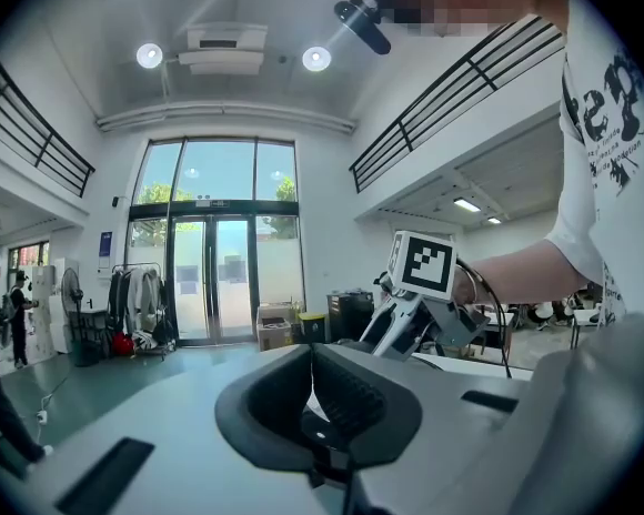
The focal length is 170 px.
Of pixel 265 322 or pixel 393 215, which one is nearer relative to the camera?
pixel 265 322

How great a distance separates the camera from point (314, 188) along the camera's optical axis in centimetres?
387.9

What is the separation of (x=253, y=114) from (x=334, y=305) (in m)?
4.733

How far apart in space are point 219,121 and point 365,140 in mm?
3681

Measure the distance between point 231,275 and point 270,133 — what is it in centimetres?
369.4

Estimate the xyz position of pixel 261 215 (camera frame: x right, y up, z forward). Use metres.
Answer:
(-1.321, 0.927, 3.504)

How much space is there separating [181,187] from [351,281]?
4.498 meters

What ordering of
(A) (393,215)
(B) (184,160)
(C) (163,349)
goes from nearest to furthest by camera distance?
(C) (163,349) → (B) (184,160) → (A) (393,215)

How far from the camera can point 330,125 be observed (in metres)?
3.904

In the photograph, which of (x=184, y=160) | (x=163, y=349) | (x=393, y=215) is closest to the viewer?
(x=163, y=349)

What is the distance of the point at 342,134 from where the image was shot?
4.301m

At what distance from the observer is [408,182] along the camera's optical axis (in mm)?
2706

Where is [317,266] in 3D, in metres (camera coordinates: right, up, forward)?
(-0.107, -0.205, 3.634)

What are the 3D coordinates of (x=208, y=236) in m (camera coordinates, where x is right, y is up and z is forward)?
(-2.325, 0.441, 3.012)

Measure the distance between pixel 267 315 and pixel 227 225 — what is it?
2.038m

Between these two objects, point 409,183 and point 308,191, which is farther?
point 308,191

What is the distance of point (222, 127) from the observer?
10.196 feet

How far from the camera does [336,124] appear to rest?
3.950 m

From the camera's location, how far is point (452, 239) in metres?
5.745

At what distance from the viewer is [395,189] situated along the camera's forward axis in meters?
2.966

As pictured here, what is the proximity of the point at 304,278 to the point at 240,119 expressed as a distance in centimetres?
427.7

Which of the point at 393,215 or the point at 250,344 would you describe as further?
the point at 393,215

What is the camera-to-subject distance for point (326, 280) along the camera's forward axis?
144.37 inches
